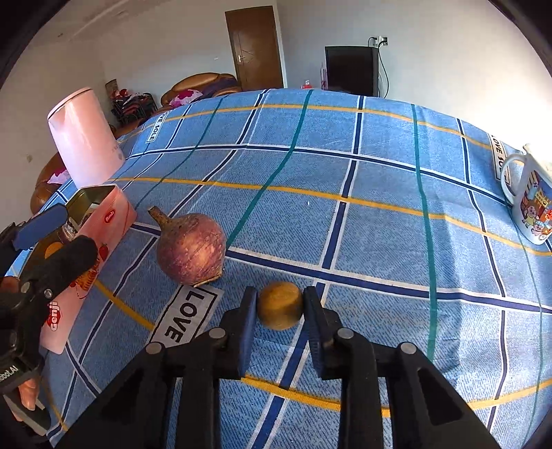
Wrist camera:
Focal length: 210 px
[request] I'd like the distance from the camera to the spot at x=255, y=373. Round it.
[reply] 4 inches
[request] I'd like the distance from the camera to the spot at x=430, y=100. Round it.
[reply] 31 inches
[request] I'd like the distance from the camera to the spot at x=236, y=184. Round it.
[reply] 9 inches
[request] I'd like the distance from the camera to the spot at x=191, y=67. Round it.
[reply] 106 inches
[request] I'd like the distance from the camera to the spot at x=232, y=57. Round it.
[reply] 110 inches
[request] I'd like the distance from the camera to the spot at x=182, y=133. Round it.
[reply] 12 inches
